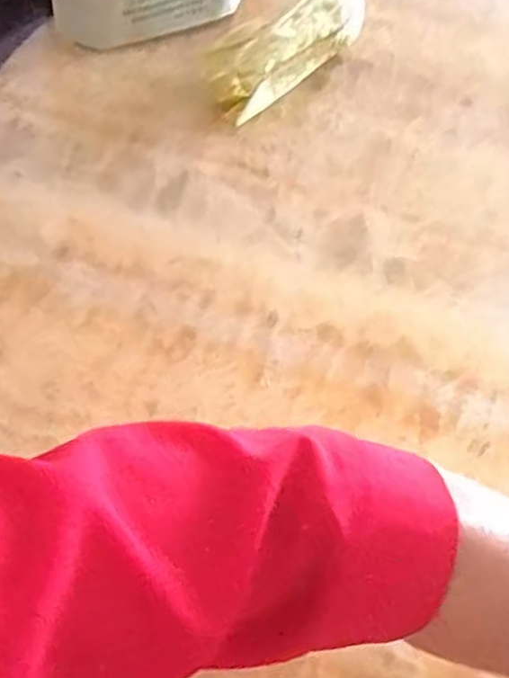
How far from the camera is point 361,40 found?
2.134 ft

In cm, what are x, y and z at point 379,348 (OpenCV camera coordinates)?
(7.6, 1.0, 42.2)

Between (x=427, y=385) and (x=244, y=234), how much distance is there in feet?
0.527

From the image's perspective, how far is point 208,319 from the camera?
0.415m

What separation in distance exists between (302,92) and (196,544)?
0.491m

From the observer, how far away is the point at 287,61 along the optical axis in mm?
569

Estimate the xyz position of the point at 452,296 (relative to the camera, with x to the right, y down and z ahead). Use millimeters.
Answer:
(131, -24, 465)

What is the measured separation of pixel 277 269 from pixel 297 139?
0.148m

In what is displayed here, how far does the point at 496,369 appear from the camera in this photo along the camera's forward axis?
424 mm

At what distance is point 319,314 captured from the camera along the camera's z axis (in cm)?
43.3

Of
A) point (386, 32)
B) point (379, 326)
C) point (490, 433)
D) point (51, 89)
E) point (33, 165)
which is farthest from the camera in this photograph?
point (386, 32)

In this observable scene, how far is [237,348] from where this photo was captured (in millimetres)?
406

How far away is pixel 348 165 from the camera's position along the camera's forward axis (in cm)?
54.4

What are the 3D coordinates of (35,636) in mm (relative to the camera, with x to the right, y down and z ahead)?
(-56, 76, 153)

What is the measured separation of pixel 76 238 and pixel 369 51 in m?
0.347

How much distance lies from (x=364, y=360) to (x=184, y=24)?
0.367 metres

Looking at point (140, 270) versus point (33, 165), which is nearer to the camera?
point (140, 270)

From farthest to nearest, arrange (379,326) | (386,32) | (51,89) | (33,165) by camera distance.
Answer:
(386,32) → (51,89) → (33,165) → (379,326)

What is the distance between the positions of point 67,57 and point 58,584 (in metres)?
0.510

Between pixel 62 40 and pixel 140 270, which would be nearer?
pixel 140 270

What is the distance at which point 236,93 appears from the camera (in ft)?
1.795

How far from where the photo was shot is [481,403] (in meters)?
0.405
